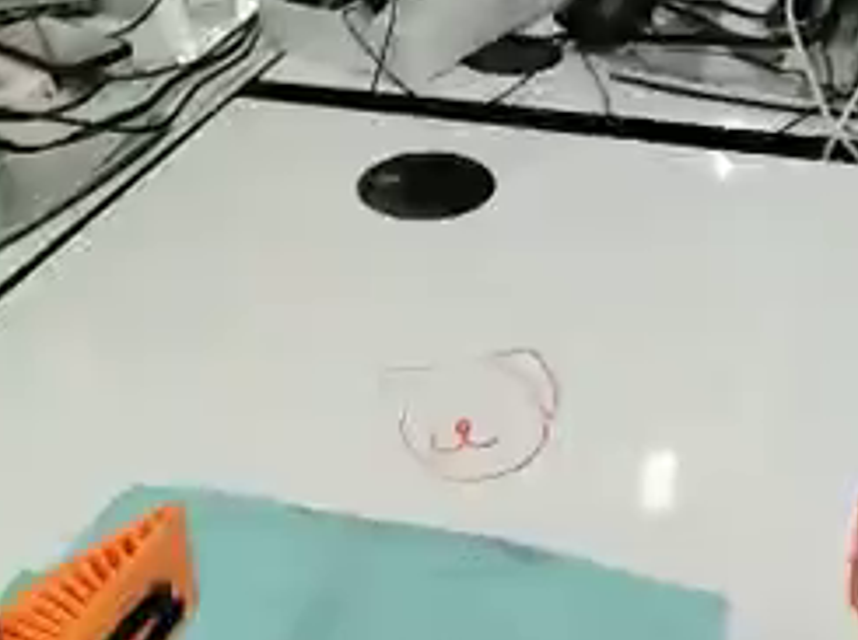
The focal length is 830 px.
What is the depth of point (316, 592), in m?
0.292
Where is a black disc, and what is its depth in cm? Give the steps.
Location: (414, 187)
Edge pixels: (358, 187), (495, 187)
Apparent span = 495 − 358 = 137 px
True span ≈ 8.7 cm
Depth = focal length × true span / apparent span = 830 × 8.7 / 137 = 52.7 cm
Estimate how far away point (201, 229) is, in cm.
48.8
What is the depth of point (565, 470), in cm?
35.1
